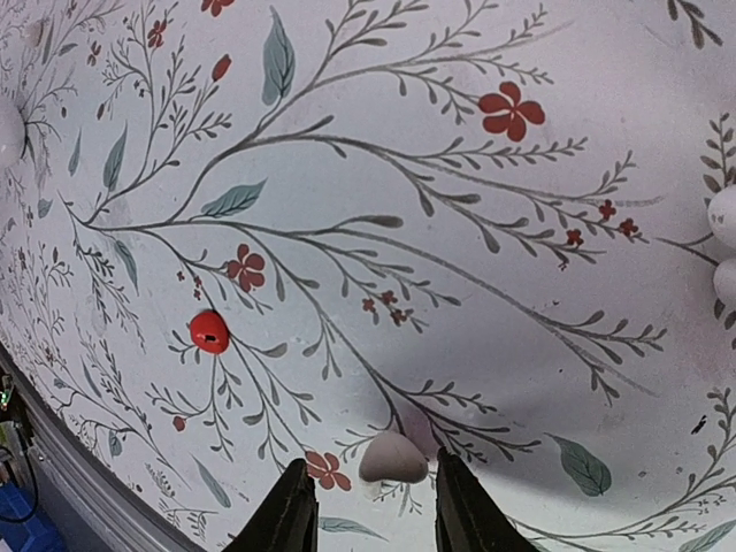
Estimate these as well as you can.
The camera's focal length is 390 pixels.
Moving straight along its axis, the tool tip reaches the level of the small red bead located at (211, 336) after 0.044 m.
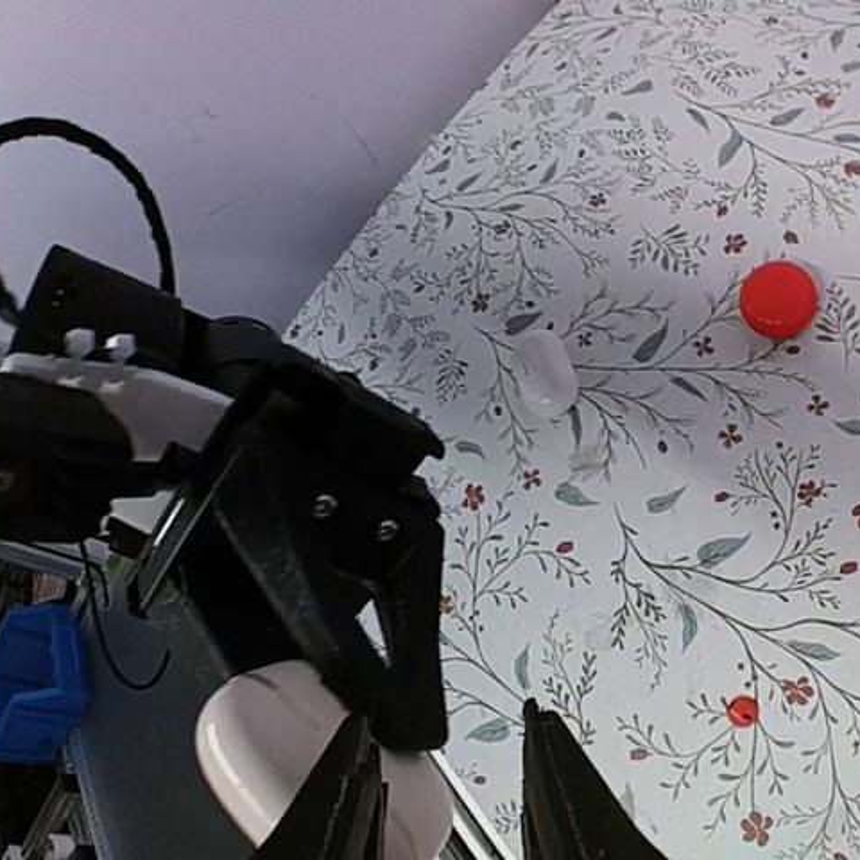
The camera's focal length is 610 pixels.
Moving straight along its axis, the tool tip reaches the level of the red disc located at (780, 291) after 0.253 m.
